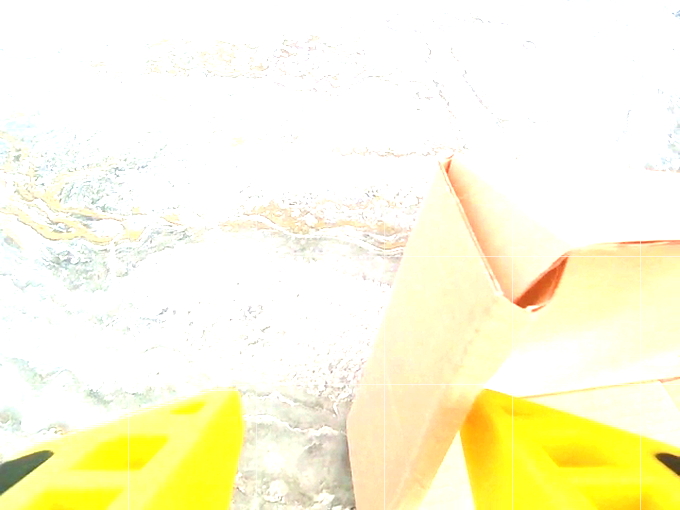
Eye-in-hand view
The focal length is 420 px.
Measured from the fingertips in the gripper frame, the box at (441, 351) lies 1.7 cm to the right, 2.0 cm up and 0.4 cm back.
